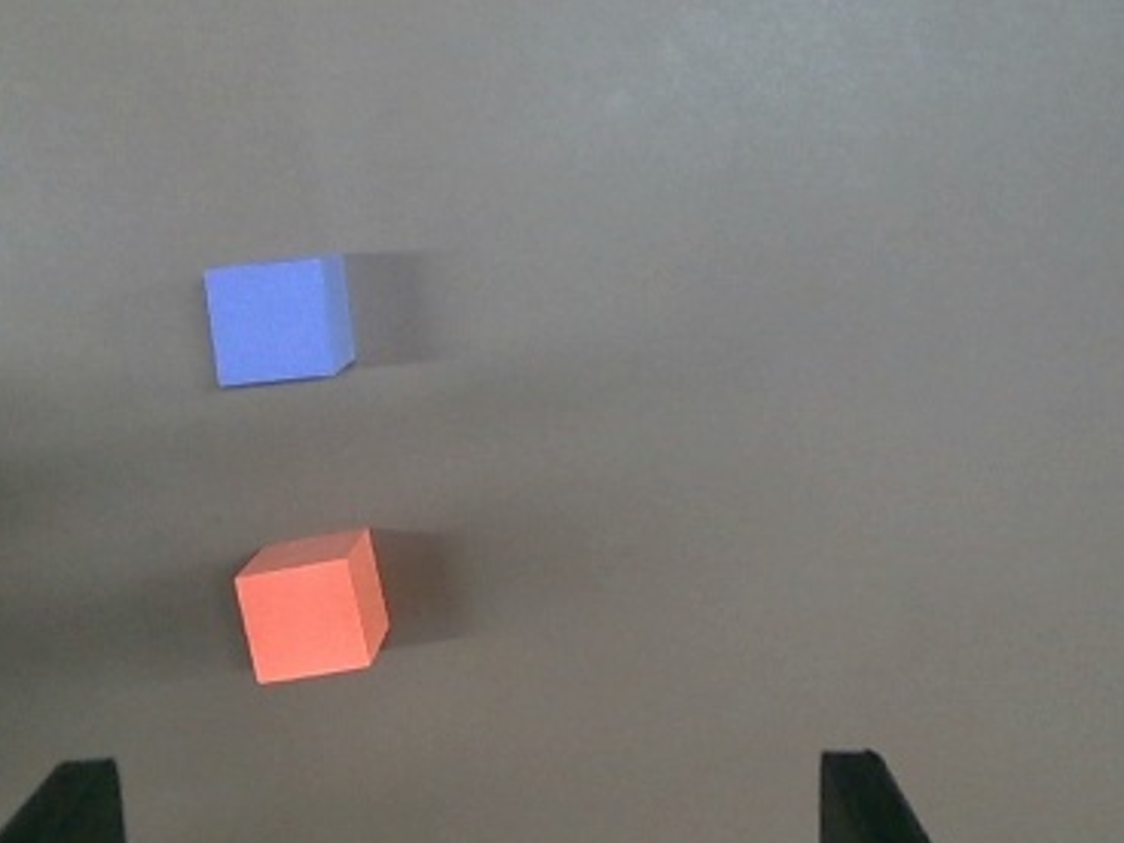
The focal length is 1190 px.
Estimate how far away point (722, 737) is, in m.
0.69
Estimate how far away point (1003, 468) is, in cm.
66.1
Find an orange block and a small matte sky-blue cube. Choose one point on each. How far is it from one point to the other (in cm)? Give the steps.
Orange block: pixel (310, 597), depth ≈ 62.2 cm
Small matte sky-blue cube: pixel (282, 316), depth ≈ 60.1 cm
Gap across the image ≈ 14.8 cm
Depth gap = 62.2 − 60.1 = 2.1 cm
Total distance = √(gap across the image² + depth gap²) = √(14.8² + 2.1²) = 14.9 cm
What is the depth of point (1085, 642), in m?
0.67
